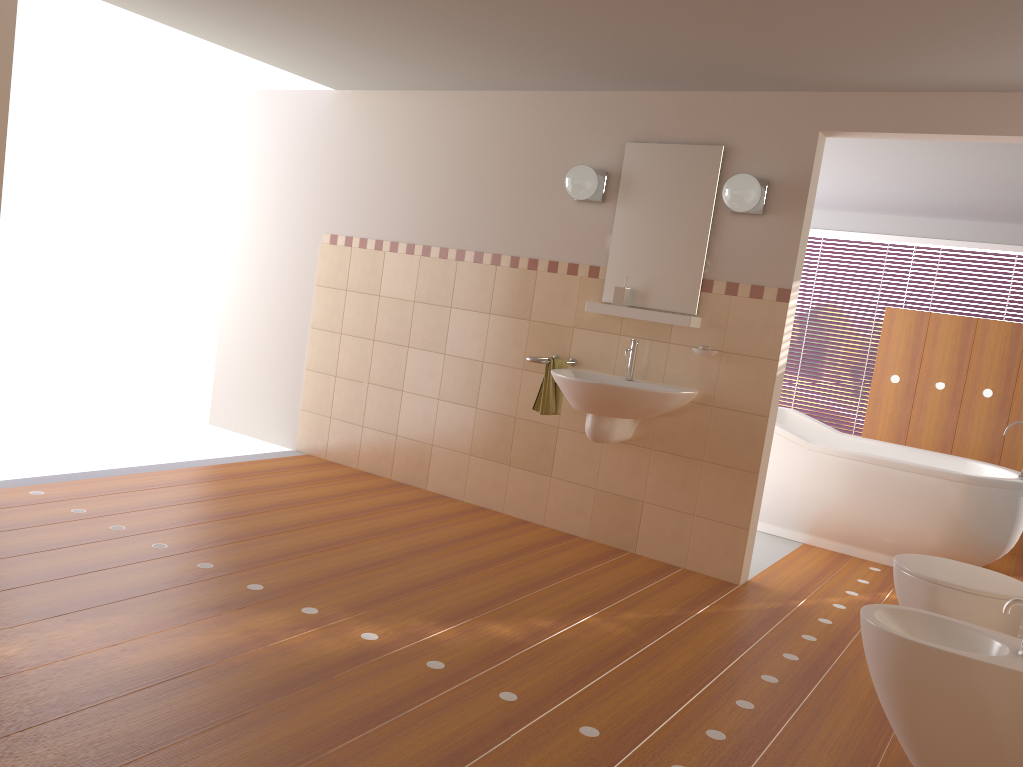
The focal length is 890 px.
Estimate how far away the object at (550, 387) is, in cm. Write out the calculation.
Opposite edges: (555, 355), (546, 415)
True span: about 30.4 cm
Span in the image = sqrt((555 - 546)^2 + (415 - 355)^2) = 61 px
Distance = focal length * true span / span in the image = 890 * 30.4 / 61 = 443.5 cm
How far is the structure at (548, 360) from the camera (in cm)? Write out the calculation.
Opposite edges: (525, 358), (577, 360)
True span: about 26.0 cm
Span in the image = sqrt((577 - 525)^2 + (360 - 358)^2) = 52 px
Distance = focal length * true span / span in the image = 890 * 26.0 / 52 = 445.0 cm
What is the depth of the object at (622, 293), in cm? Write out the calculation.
Opposite edges: (625, 276), (622, 306)
True span: about 14.5 cm
Span in the image = sqrt((625 - 622)^2 + (306 - 276)^2) = 30 px
Distance = focal length * true span / span in the image = 890 * 14.5 / 30 = 430.2 cm
